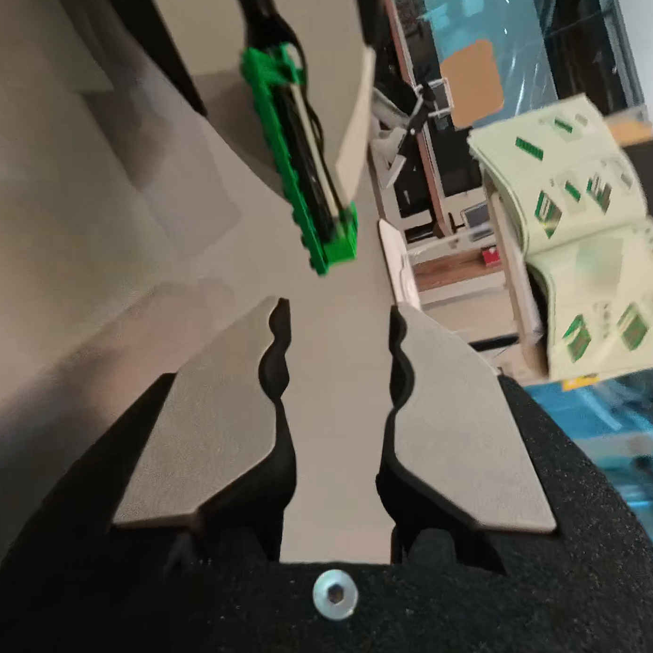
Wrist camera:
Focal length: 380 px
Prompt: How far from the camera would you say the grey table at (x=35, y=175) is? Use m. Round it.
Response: 0.12

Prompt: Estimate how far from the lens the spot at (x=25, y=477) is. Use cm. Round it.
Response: 10

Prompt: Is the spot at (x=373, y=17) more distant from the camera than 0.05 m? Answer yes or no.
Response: Yes.

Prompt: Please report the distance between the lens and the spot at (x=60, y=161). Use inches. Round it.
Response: 5

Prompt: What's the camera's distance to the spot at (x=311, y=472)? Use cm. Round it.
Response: 22

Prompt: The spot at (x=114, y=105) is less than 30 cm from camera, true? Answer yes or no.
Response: Yes.

